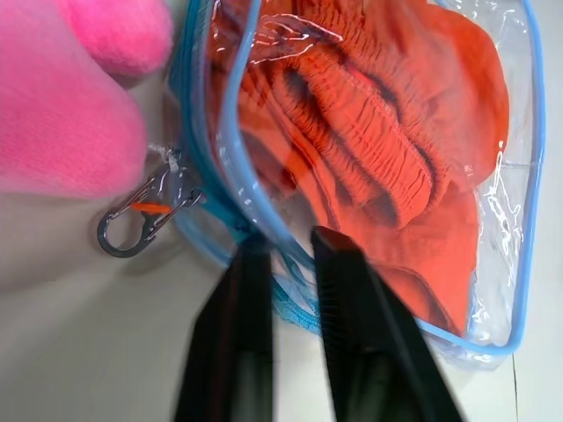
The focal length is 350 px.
Give the depth of the spot at pixel column 409, row 218 relative to the camera. -> 158mm.
Give the depth of the spot at pixel column 292, row 18 relative to the camera. -> 144mm.
Give the depth of the spot at pixel column 239, row 243 relative to the camera. -> 81mm.
Give the depth of the spot at pixel column 301, row 67 relative to the camera. -> 141mm.
Give the depth of the spot at pixel column 335, row 55 relative to the camera. -> 151mm.
Give the depth of the spot at pixel column 369, row 50 relative to the camera. -> 158mm.
